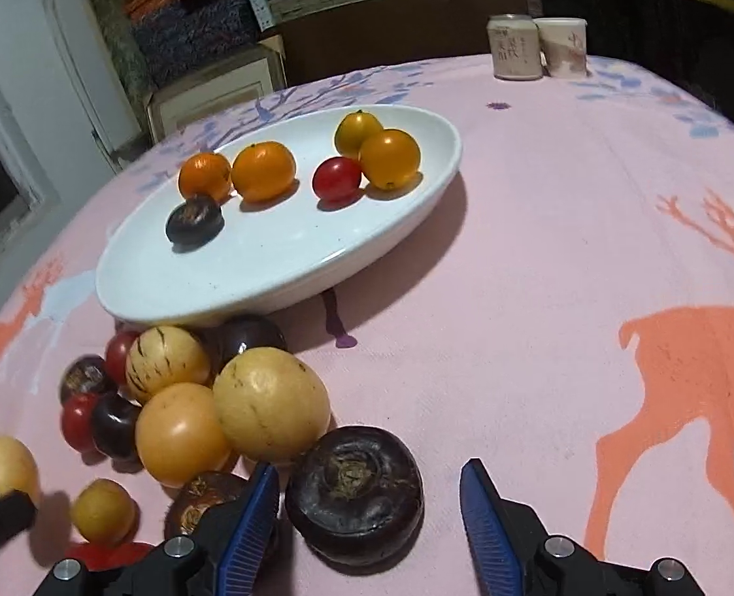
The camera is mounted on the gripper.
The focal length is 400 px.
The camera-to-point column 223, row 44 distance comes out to 1.316 meters.
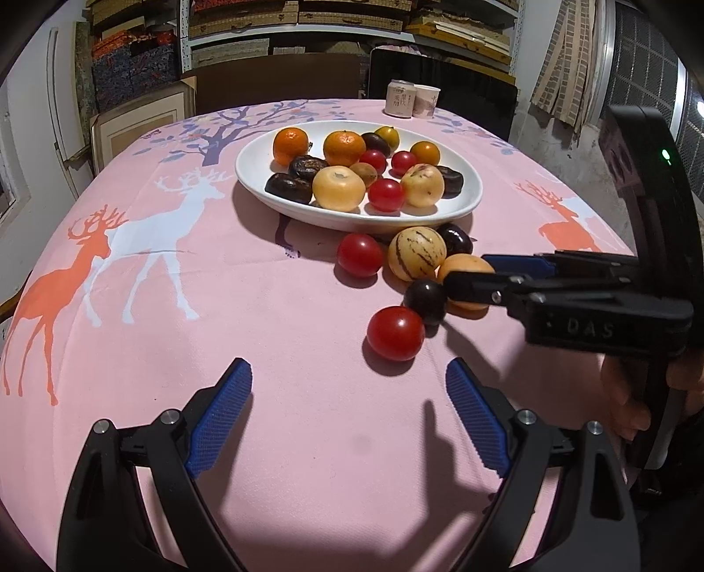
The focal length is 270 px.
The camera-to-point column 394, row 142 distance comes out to 0.302 meters.
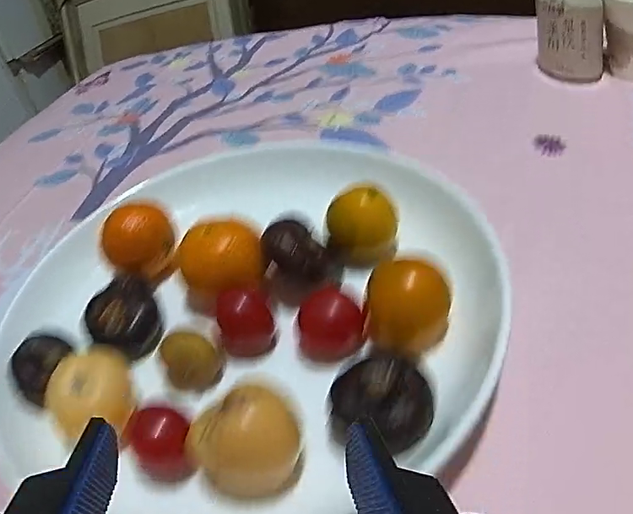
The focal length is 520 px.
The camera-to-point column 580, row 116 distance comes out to 0.375 meters.
